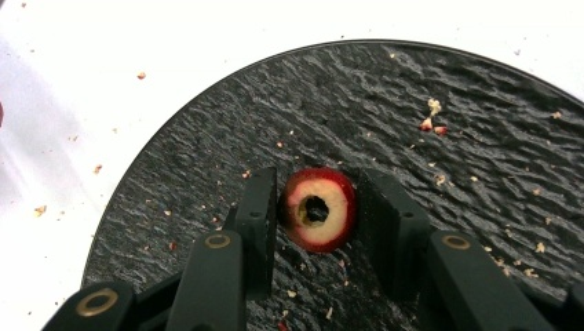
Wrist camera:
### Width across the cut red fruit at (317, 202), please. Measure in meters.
0.021

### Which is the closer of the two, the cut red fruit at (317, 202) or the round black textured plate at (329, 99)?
cut red fruit

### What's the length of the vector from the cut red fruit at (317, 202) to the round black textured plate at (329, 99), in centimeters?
4.4

